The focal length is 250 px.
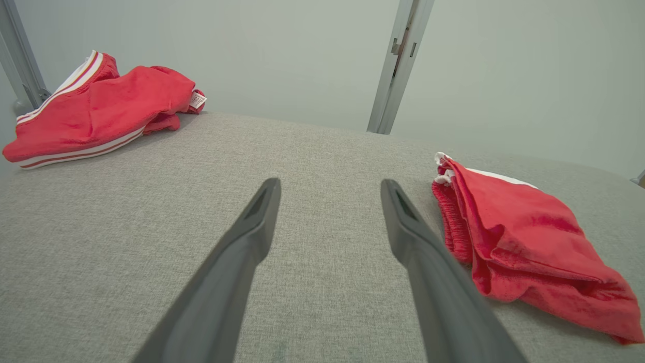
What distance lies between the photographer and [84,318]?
161 mm

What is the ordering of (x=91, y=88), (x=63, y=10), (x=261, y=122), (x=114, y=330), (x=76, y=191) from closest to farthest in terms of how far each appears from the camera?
(x=114, y=330), (x=76, y=191), (x=91, y=88), (x=261, y=122), (x=63, y=10)

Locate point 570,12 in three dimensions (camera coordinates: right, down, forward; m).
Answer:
(0.620, -0.423, 0.575)

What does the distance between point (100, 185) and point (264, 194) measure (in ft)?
0.854

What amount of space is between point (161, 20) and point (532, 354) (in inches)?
34.78

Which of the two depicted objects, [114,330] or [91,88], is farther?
[91,88]

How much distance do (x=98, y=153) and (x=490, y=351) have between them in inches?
15.21

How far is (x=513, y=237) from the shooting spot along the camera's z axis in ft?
0.593

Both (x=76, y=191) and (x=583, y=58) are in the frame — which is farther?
(x=583, y=58)

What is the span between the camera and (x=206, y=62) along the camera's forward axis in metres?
0.666

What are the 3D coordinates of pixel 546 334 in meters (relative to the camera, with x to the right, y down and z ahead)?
(0.177, 0.121, 0.192)

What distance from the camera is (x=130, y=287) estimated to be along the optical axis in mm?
179

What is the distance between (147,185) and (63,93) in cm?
19.6

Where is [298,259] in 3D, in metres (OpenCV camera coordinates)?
(-0.019, 0.065, 0.213)

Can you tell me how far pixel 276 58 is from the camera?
65.6 cm

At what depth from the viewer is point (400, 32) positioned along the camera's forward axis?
61.8 cm

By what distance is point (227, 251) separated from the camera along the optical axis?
2.77 inches

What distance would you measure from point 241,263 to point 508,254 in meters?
0.200

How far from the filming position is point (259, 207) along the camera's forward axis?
89 millimetres

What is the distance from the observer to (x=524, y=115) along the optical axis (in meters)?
0.733

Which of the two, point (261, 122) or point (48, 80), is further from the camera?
point (48, 80)

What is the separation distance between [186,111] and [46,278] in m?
0.291

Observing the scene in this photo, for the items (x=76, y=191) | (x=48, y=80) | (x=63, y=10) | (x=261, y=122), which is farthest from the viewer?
(x=48, y=80)
